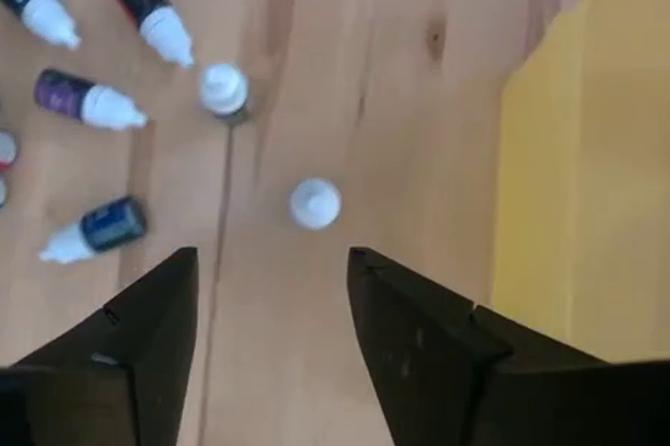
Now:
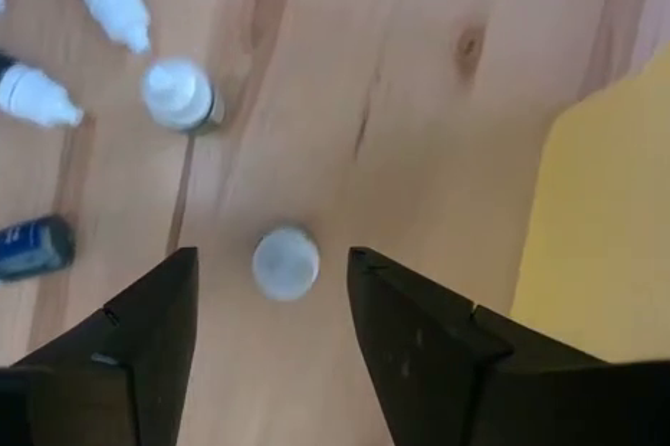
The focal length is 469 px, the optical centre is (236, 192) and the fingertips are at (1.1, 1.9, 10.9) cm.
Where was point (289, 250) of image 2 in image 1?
[318, 187]
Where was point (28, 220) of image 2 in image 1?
[110, 202]
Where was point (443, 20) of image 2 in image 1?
[413, 17]
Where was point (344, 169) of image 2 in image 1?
[349, 140]
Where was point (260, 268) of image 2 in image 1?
[297, 204]
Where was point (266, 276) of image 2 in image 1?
[302, 210]
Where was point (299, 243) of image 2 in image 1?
[324, 184]
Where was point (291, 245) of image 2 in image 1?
[318, 185]
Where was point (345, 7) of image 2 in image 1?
[338, 17]
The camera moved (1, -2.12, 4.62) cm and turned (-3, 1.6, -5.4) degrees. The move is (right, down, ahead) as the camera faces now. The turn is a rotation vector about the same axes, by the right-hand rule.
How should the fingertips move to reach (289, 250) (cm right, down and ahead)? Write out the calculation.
Match in image 1: (318, 187)
Lens distortion: small
Corrected for the turn = (318, 187) rotated by (3, -1.6, 5.4) degrees = (306, 170)
Parallax in y = 170 - 250 = -80 px
Pixels from centre = 170 - 192 = -22 px
Depth = (focal length * move down - pixels from centre * move ahead) / parallax = (469 * (-2.12) - (-22) * 4.62) / (-80) = (-994.28 - (-101.64)) / (-80) = -892.64 / (-80) = 11.2 cm
Right of the camera = (x - centre x) * depth / focal length = (289 - 236) * 11.2 / 469 = 1.3 cm
Down from the camera = (y - centre y) * depth / focal length = (250 - 192) * 11.2 / 469 = 1.4 cm
From the fingertips = (right, down, depth) - fingertips = (1.3, 1.4, 11.2) - (1.1, 1.9, 10.9) = (0.2, -0.5, 0.3) cm
Between the fingers? yes
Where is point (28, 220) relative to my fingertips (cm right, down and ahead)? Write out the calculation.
Match in image 1: (110, 202)
Lens distortion: small
Corrected for the turn = (110, 202) rotated by (3, -1.6, 5.4) degrees = (97, 165)
Parallax in x = 97 - 28 = 69 px
Pixels from centre = 97 - 236 = -139 px
Depth = (focal length * move right - pixels from centre * move ahead) / parallax = (469 * 1 - (-139) * 4.62) / 69 = (469 - (-642.18)) / 69 = 1111.18 / 69 = 16.1 cm
Right of the camera = (x - centre x) * depth / focal length = (28 - 236) * 16.1 / 469 = -7.1 cm
Down from the camera = (y - centre y) * depth / focal length = (220 - 192) * 16.1 / 469 = 1.0 cm
From the fingertips = (right, down, depth) - fingertips = (-7.1, 1.0, 16.1) - (1.1, 1.9, 10.9) = (-8.2, -0.9, 5.2) cm
Between the fingers? no
